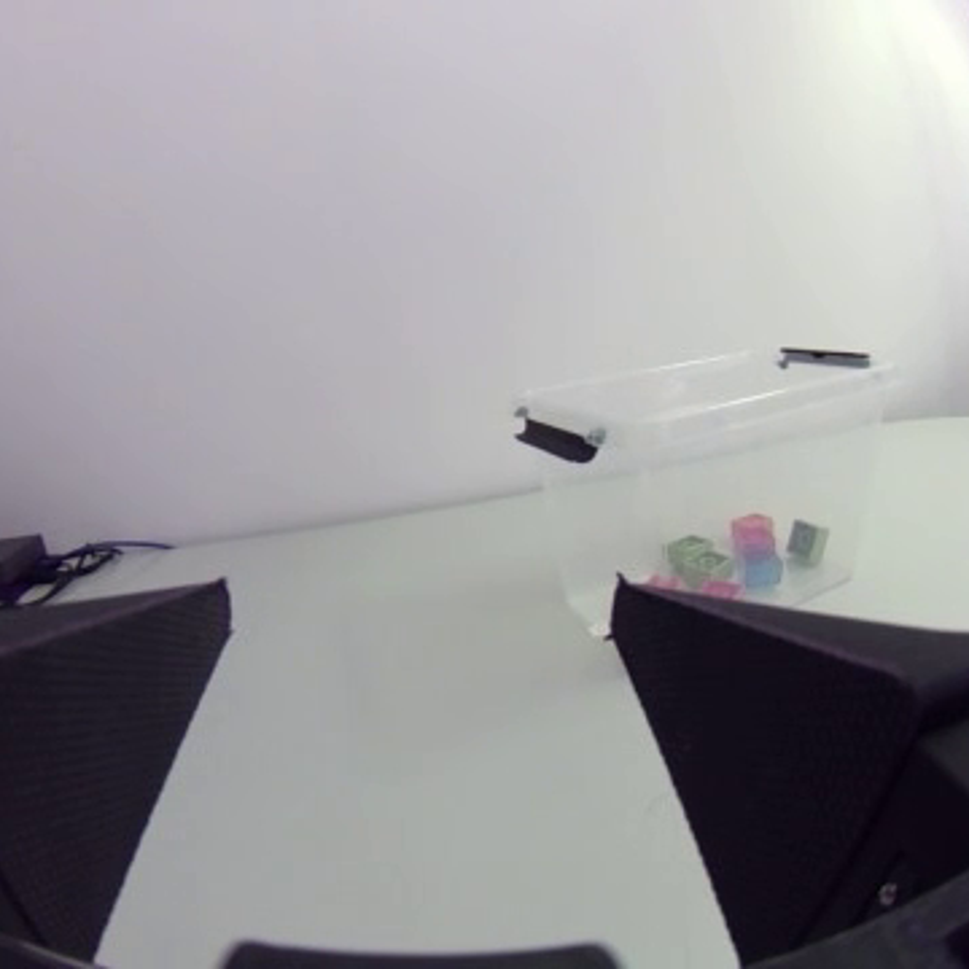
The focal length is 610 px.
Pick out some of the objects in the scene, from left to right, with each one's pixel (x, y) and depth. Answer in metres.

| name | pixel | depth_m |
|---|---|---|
| green cube | [711, 566] | 0.367 |
| clear plastic container | [741, 475] | 0.350 |
| pink cube | [752, 534] | 0.368 |
| blue cube | [760, 571] | 0.380 |

